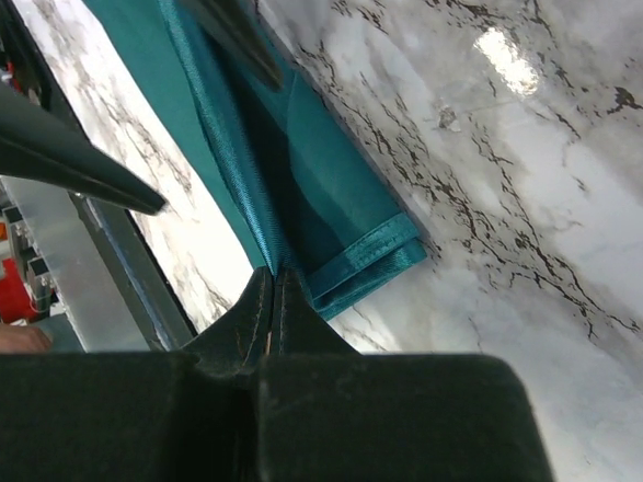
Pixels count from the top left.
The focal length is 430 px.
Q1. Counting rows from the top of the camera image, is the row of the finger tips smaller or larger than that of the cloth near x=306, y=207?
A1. larger

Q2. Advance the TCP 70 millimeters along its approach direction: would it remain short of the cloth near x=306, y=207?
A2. no

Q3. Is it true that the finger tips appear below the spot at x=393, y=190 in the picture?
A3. yes

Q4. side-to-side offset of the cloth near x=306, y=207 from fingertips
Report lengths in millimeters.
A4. right 10 millimeters

